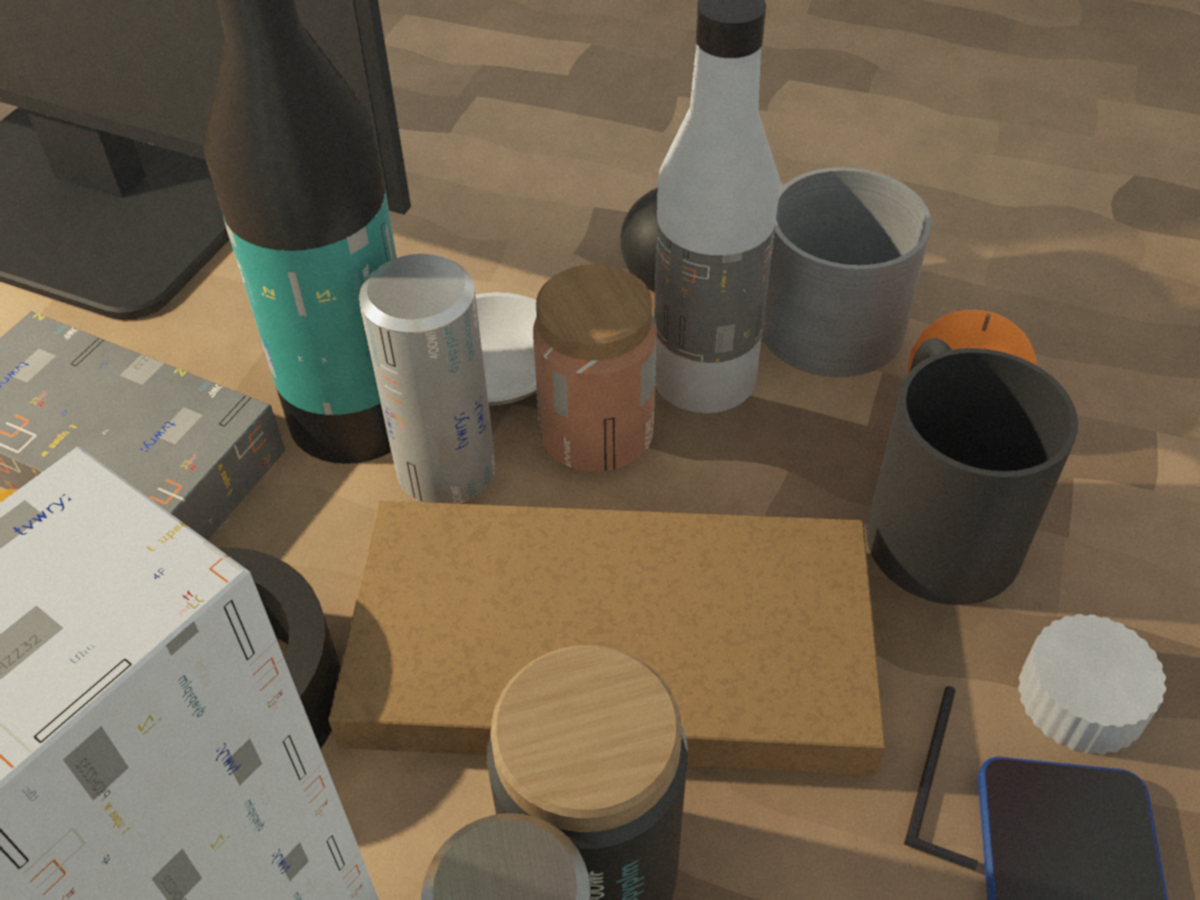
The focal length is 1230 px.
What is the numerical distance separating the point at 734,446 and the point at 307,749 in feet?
1.326

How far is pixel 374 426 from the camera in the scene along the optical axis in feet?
2.153

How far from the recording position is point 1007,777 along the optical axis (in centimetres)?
54.0

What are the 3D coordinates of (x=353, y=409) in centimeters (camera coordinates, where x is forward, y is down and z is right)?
(64.1, -2.1, -12.8)

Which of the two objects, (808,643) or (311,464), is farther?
(311,464)

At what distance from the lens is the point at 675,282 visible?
0.631m

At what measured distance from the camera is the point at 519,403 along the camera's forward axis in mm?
700

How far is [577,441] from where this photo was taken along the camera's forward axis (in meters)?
0.642

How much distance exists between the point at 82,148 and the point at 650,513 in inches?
18.00

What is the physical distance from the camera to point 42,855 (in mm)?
243

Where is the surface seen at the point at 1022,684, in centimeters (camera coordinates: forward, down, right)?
(57.2, 10.9, 19.6)

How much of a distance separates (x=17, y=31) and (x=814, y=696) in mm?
586

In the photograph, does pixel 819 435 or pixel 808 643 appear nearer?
pixel 808 643

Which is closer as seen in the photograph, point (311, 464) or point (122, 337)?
point (311, 464)

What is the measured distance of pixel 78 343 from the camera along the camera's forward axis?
0.681m

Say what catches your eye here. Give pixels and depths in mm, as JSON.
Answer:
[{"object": "box", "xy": [130, 421], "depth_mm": 643}, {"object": "jar", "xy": [595, 367], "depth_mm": 602}]

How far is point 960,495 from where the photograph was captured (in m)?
0.548

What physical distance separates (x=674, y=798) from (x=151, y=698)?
22.5cm
